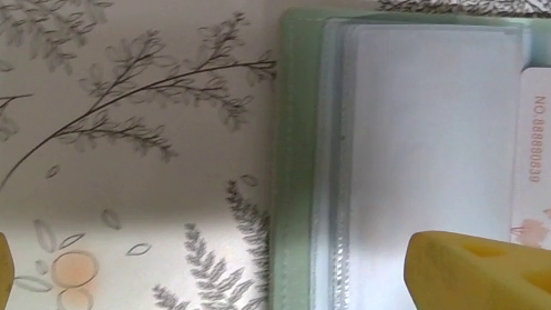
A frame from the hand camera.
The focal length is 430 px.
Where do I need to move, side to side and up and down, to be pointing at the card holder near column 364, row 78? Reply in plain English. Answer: Move 1.6 inches to the right and 0.8 inches up.
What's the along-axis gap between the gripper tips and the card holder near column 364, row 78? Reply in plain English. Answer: Something like 1.9 inches.
